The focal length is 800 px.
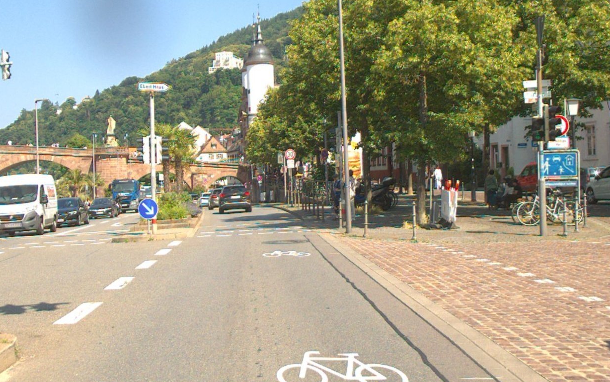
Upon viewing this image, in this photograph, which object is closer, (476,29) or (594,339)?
(594,339)

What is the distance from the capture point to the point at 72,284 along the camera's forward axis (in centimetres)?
1258

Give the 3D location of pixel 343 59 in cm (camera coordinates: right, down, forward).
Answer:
(107, -349, 2241)

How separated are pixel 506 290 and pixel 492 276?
1.24 m

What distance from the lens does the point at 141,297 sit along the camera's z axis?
419 inches

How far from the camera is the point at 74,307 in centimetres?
998

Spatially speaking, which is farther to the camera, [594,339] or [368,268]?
[368,268]

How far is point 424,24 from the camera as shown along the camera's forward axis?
2177 centimetres

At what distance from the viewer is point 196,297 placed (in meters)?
10.8

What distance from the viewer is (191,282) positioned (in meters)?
12.4

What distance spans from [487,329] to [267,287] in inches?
169

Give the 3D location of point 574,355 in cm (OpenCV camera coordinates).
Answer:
(223, 130, 682)

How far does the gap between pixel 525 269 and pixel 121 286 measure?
6177mm

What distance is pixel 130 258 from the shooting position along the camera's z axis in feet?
57.3

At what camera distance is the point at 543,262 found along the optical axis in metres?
13.4

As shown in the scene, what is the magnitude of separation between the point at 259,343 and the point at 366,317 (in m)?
1.80

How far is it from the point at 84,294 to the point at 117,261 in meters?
5.60

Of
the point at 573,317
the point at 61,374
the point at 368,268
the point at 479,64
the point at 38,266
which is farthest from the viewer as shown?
the point at 479,64

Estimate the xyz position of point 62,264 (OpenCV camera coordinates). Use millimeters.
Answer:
(-5172, 1492, 16875)

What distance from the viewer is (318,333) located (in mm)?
8092

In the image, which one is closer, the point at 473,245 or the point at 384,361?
the point at 384,361

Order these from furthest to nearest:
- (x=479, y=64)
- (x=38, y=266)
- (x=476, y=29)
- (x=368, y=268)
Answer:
(x=476, y=29) > (x=479, y=64) > (x=38, y=266) > (x=368, y=268)

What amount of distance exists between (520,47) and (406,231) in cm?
615
